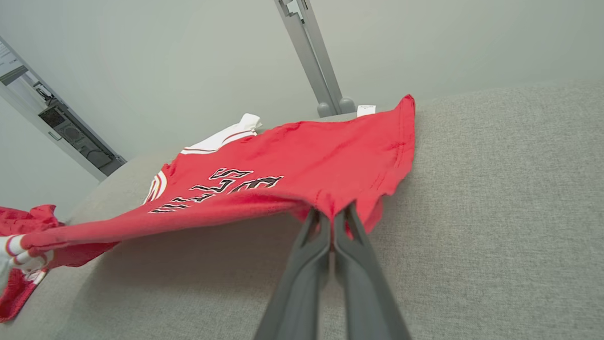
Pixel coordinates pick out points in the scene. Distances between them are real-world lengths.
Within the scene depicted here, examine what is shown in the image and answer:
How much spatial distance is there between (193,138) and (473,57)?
914 mm

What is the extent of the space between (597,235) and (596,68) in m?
0.599

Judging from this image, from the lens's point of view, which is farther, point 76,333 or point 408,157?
point 76,333

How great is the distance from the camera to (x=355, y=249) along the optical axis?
78 mm

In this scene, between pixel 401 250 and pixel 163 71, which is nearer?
pixel 401 250

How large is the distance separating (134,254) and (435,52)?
682mm

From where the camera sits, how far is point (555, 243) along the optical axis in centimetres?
17.8

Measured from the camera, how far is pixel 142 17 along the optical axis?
2.588 ft

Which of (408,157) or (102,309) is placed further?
(102,309)

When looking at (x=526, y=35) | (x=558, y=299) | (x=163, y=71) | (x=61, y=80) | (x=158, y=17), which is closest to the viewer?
(x=558, y=299)

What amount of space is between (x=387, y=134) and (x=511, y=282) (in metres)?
0.197

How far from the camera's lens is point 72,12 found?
84.1 centimetres

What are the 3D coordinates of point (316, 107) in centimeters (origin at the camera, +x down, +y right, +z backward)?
(-17.9, 4.4, -82.1)

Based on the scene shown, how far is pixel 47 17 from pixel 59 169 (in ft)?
1.518

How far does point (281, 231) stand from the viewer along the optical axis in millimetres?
290

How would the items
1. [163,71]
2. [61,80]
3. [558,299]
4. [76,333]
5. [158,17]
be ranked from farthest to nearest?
[61,80]
[163,71]
[158,17]
[76,333]
[558,299]

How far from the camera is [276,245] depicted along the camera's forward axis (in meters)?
0.279

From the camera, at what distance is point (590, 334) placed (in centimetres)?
13.8

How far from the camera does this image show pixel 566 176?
8.29 inches

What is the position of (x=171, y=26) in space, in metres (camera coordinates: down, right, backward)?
(-0.381, -0.346, -0.782)

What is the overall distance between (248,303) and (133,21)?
87.1cm

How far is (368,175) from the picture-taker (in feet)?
0.907

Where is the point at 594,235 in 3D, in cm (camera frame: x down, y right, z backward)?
(4.5, 20.2, -17.2)
